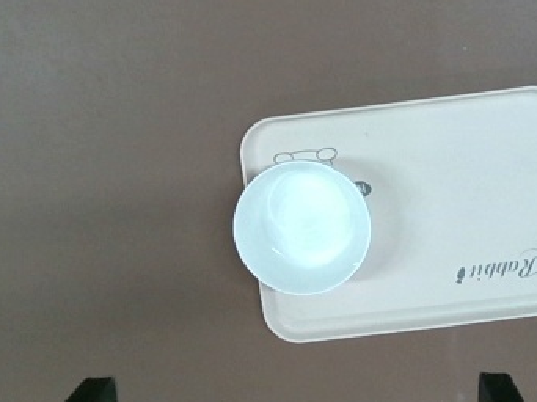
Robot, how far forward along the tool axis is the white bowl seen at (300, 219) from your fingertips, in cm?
39.8 centimeters
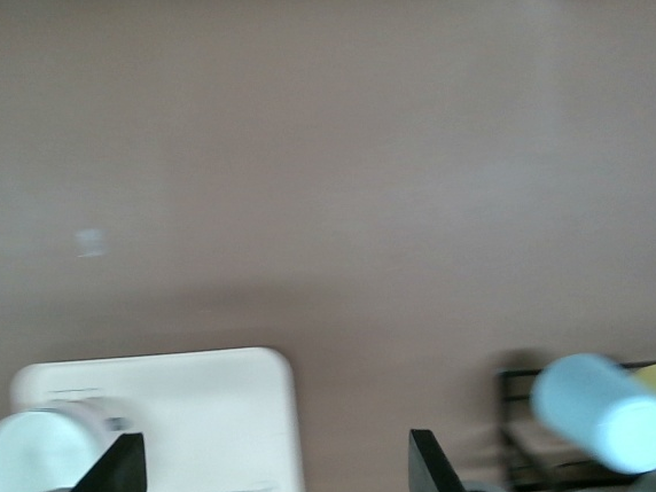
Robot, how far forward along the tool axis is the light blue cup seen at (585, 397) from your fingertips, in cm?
17.9 centimeters
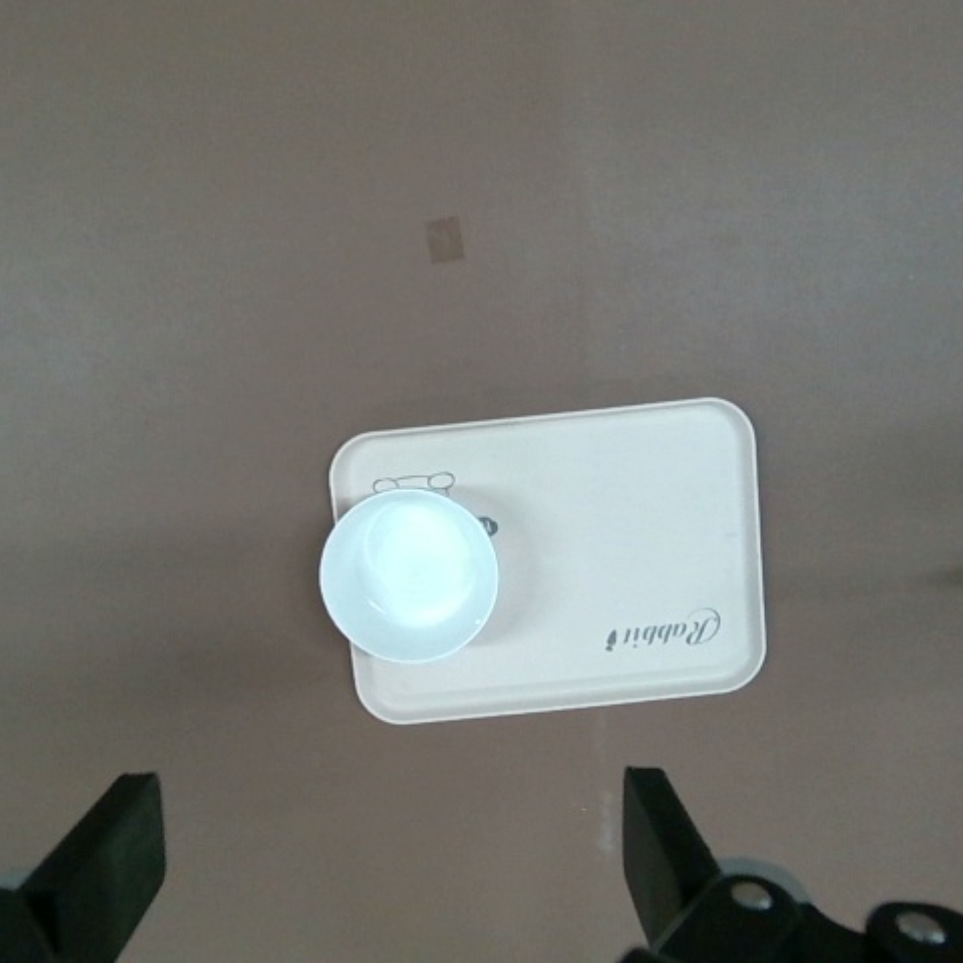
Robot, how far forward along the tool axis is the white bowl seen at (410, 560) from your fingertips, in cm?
39.1 centimeters
